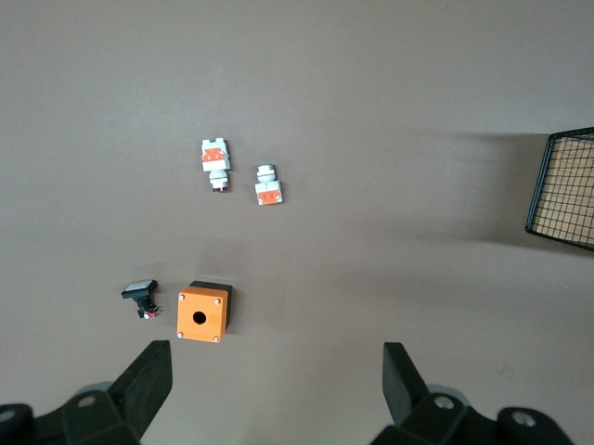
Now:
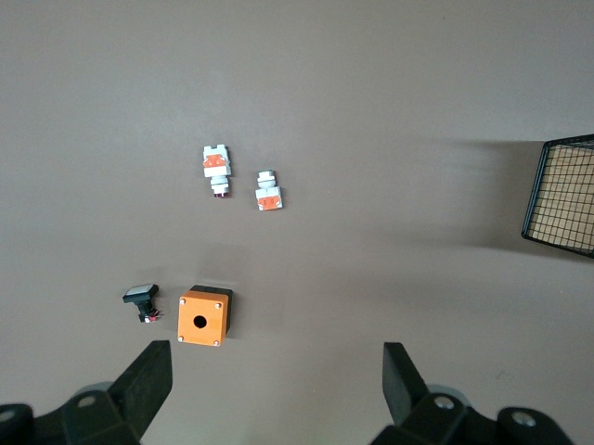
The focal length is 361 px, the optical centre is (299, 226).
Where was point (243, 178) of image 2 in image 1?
[242, 172]
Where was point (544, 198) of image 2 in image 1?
[549, 192]
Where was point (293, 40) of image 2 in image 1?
[293, 30]
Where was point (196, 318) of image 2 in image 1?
[195, 314]
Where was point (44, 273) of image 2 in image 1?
[42, 268]
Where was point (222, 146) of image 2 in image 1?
[221, 139]
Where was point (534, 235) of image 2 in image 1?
[538, 229]
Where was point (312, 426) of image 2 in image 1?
[313, 422]
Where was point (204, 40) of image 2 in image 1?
[202, 31]
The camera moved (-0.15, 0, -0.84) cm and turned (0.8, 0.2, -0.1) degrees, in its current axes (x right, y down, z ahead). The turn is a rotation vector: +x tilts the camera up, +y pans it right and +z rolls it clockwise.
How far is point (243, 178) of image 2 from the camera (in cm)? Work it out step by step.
Match in image 1: (242, 172)
Lens distortion: small
Without the rotation = (242, 172) rotated by (-0.8, -0.2, 0.1) degrees = (241, 177)
Shift in x = 241 - 243 = -2 px, too small to triangulate
Depth ~ 60.2 cm
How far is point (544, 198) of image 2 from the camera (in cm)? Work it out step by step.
Match in image 1: (549, 192)
Lens distortion: small
Without the rotation = (549, 192) rotated by (-0.8, -0.2, 0.1) degrees = (547, 198)
Shift in x = 547 - 544 = 3 px, too small to triangulate
Depth ~ 56.7 cm
